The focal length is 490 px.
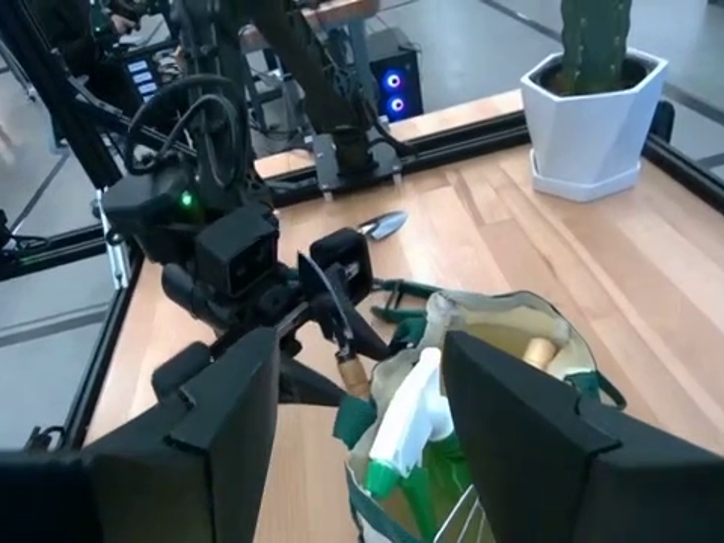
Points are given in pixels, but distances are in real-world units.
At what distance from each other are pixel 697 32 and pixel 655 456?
3711 mm

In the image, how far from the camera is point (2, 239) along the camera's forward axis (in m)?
0.743

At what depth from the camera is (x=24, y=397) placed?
5.704 ft

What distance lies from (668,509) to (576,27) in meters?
0.586

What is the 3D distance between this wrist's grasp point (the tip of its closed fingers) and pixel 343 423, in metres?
0.181

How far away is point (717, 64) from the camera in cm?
261.5

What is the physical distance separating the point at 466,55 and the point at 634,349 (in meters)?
3.436

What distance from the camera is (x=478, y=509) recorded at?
263 mm

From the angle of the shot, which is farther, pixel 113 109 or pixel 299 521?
pixel 113 109

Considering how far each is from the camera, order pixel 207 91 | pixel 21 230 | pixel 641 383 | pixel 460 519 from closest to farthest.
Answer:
1. pixel 460 519
2. pixel 207 91
3. pixel 641 383
4. pixel 21 230

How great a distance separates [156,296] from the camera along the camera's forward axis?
0.648m

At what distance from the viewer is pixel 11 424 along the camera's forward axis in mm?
1648

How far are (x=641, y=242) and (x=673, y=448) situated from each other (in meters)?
0.552

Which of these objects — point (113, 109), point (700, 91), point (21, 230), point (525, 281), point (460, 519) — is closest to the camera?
point (460, 519)

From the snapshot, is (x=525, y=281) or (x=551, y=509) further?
(x=525, y=281)

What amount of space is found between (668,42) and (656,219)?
3.015 metres

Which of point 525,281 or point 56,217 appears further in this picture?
point 56,217

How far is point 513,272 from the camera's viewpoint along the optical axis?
55.0cm

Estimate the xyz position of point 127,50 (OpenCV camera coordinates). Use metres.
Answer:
(-0.919, -0.864, 1.822)

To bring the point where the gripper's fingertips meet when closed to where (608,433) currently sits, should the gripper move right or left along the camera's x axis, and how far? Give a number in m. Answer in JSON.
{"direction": "right", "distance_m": 0.031}

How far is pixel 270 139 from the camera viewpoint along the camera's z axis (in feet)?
8.745

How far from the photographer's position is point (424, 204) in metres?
0.684

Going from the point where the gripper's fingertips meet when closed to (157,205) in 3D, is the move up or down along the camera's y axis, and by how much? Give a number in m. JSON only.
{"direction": "up", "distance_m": 0.064}

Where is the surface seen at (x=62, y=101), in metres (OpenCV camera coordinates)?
(-0.396, -0.224, 0.608)

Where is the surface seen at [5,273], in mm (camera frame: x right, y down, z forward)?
(-595, 4, 761)

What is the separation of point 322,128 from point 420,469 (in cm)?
52.7

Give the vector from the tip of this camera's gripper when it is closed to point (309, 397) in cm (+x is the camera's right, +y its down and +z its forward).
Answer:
(-3.5, 6.2, 19.8)
